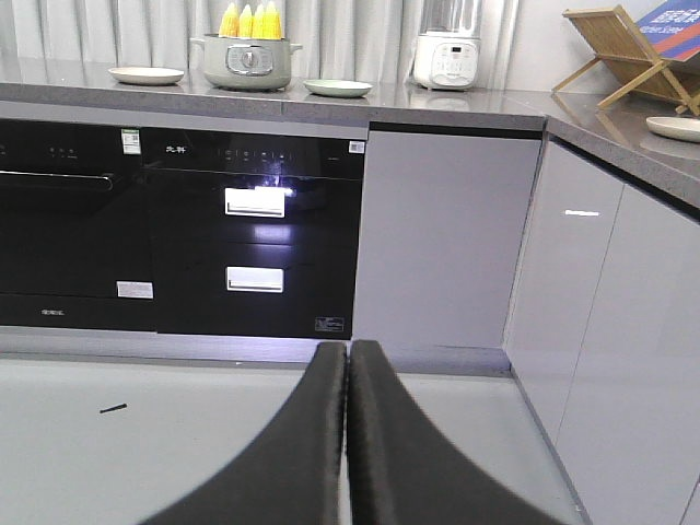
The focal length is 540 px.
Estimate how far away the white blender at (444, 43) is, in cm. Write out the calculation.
True size ≈ 20.2 cm
Edge pixels: (417, 42), (479, 46)
Size in the image = √((479 - 417)² + (46 - 42)²) = 62 px
Depth = focal length × true size / size in the image = 540 × 20.2 / 62 = 175.9 cm
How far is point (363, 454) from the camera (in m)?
0.085
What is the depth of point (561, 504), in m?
1.252
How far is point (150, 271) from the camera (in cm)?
155.4
